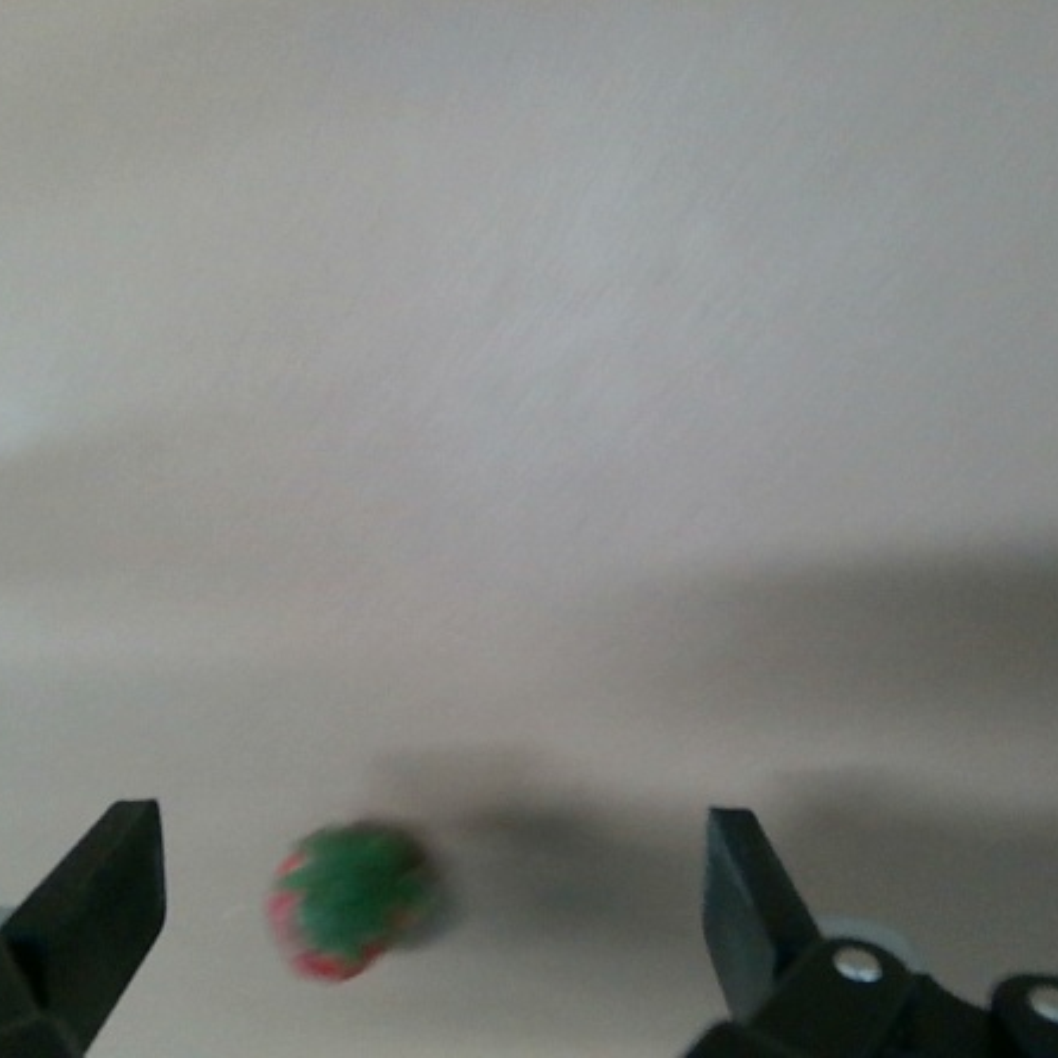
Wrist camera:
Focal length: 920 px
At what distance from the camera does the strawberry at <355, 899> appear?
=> around 20.2 centimeters
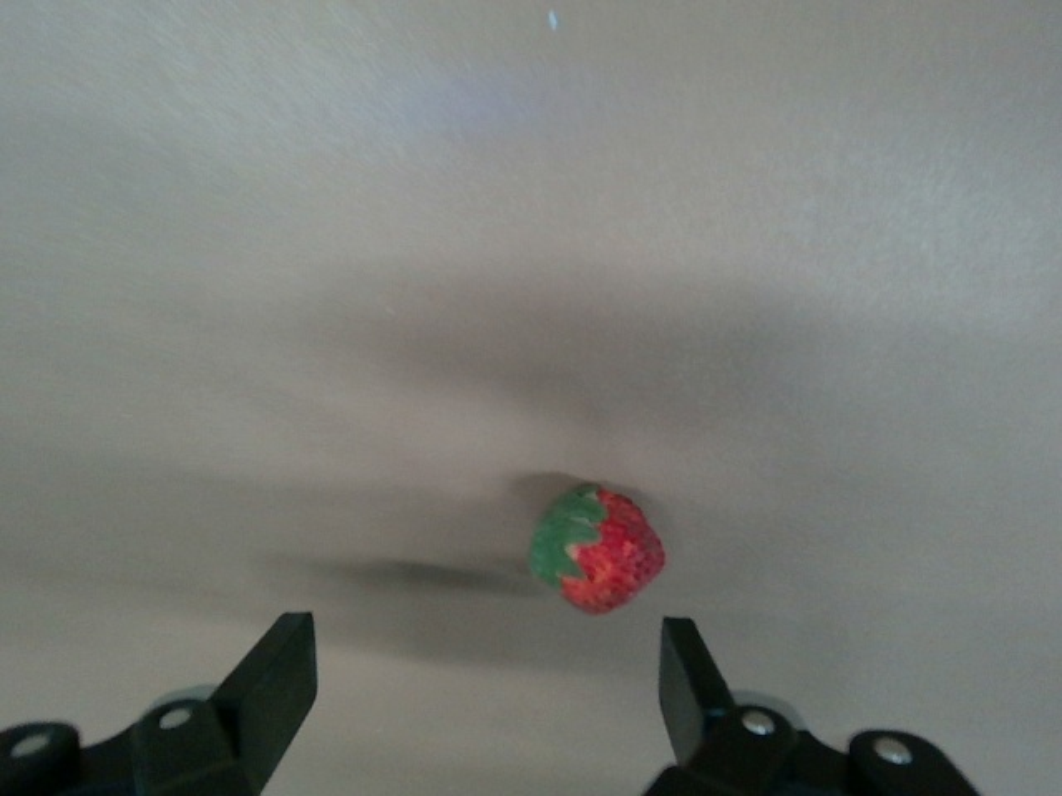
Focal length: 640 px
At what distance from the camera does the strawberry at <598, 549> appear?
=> around 16.0 centimeters
